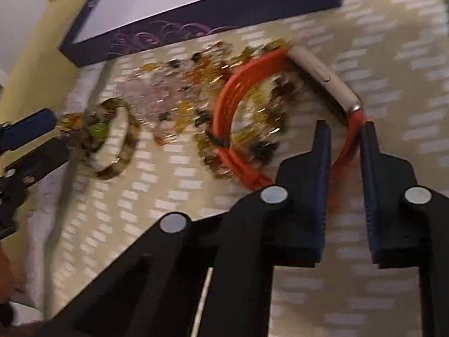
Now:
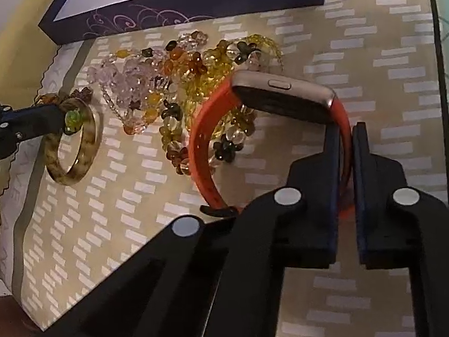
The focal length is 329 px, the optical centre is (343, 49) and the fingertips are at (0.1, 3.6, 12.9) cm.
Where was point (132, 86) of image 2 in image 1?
[160, 98]
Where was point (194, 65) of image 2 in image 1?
[222, 73]
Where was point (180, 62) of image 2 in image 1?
[208, 71]
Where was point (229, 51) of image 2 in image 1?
[255, 56]
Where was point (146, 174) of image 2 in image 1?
[179, 182]
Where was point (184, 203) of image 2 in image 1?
[221, 206]
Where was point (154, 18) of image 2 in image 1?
[177, 33]
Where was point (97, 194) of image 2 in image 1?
[129, 206]
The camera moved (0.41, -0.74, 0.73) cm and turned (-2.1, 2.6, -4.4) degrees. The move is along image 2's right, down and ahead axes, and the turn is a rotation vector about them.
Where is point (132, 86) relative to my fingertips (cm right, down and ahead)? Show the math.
In image 1: (160, 98)
Lens distortion: too large to triangulate
Depth ≈ 16.4 cm
Right of the camera ≈ -12.4 cm
Down from the camera ≈ 2.2 cm
From the fingertips = (right, down, depth) - fingertips = (-12.4, 2.2, 16.4) - (0.1, 3.6, 12.9) = (-12.5, -1.4, 3.5) cm
If I closed now, would that point be between the fingertips? no
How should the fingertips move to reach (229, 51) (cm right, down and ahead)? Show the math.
In image 1: (255, 56)
Lens distortion: small
Without the rotation = (255, 56) rotated by (2.1, -2.6, 4.4) degrees = (239, 37)
Parallax in y = 37 - 51 = -14 px
Pixels from centre = 37 - 49 = -12 px
Depth = (focal length * move down - pixels from centre * move ahead) / parallax = (329 * (-0.74) - (-12) * 0.73) / (-14) = (-243.46 - (-8.76)) / (-14) = -234.7 / (-14) = 16.8 cm
Right of the camera ≈ -6.0 cm
Down from the camera ≈ 0.1 cm
From the fingertips = (right, down, depth) - fingertips = (-6.0, 0.1, 16.8) - (0.1, 3.6, 12.9) = (-6.1, -3.5, 3.9) cm
If I closed now, would that point be between the fingertips? no
